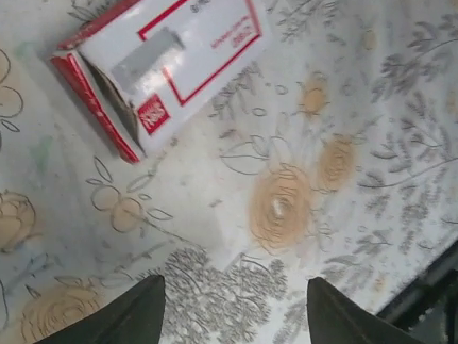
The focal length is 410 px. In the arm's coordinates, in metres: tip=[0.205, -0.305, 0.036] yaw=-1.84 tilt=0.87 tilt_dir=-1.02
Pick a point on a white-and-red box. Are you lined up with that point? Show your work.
White-and-red box: pixel (146, 66)
Where the gripper would land, going straight down: (189, 261)
Gap right in the image ≈ -0.022 m
Gap up in the image ≈ 0.073 m
Image right, in the arm's axes = (cos(yaw), sin(yaw)) = (cos(-1.84), sin(-1.84)) = (-0.266, -0.964)
Image up, in the arm's axes = (-sin(yaw), cos(yaw)) = (0.964, -0.266)
Move = gap right × image right + gap up × image up = -0.022 × (-0.266, -0.964) + 0.073 × (0.964, -0.266) = (0.076, 0.002) m
Target = tip + move = (0.205, -0.305) + (0.076, 0.002) = (0.281, -0.303) m
Distance to move = √(0.076² + 0.002²) = 0.076 m
Lined up (within 0.02 m)? 0.076 ≥ 0.02, so no
